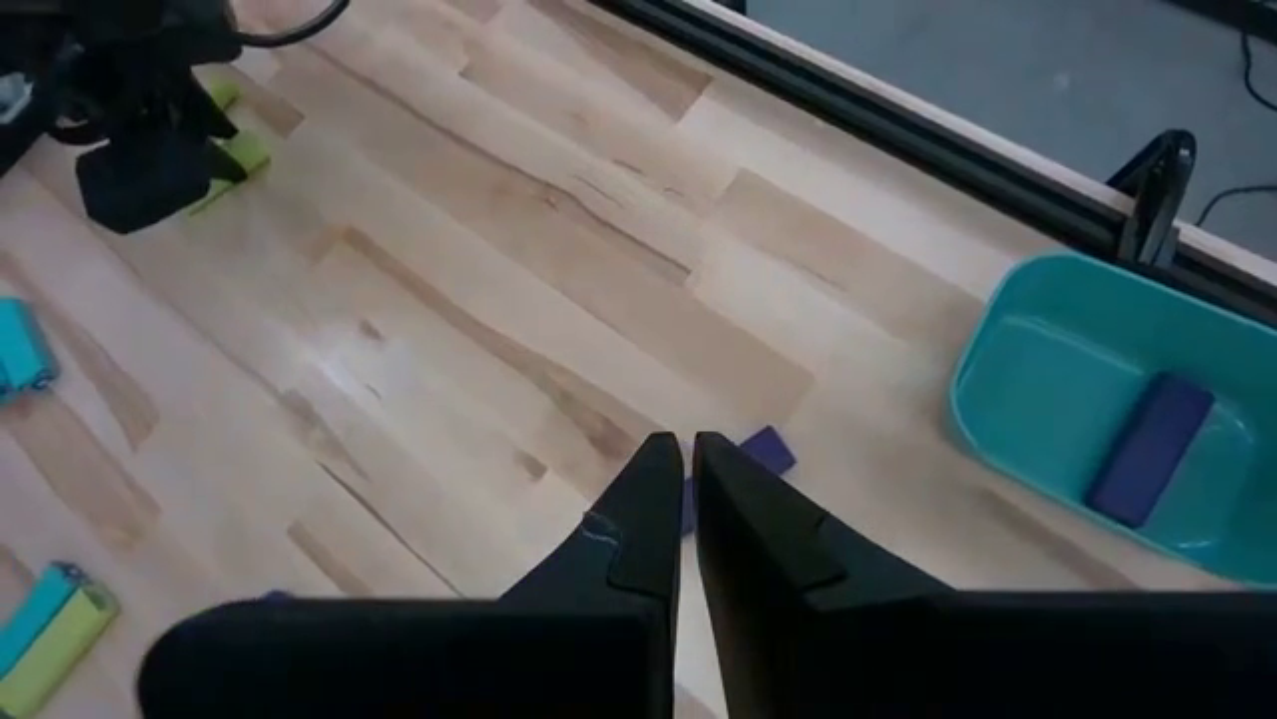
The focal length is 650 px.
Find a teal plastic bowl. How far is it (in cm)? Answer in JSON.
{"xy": [1088, 408], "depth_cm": 33.2}
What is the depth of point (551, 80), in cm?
45.1
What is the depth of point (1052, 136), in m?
1.227
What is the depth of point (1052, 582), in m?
0.318
